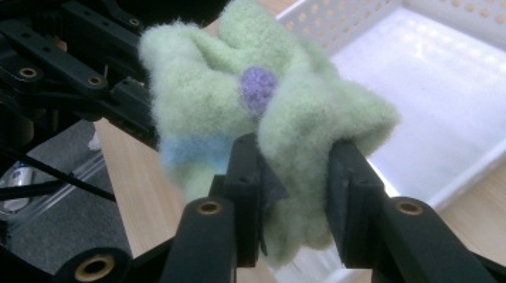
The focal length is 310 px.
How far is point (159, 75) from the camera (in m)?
0.09
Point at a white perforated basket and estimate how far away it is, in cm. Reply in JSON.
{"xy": [442, 37], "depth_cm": 30.8}
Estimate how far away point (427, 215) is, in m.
0.07
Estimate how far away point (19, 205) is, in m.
1.42
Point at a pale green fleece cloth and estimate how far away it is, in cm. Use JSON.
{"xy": [323, 111], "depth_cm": 8.3}
